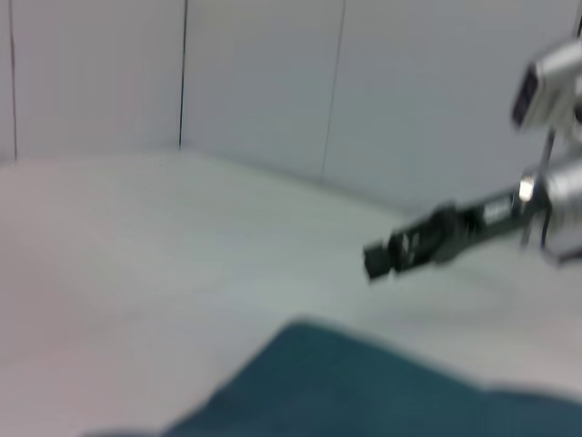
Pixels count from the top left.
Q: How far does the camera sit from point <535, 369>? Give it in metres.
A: About 0.506 metres
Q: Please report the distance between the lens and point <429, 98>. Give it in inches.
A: About 36.2 inches
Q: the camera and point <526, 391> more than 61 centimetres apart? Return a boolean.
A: False
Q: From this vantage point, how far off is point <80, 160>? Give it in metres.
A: About 1.032 metres
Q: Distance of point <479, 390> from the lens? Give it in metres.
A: About 0.453 metres
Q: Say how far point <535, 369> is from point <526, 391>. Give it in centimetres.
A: About 6.3 centimetres
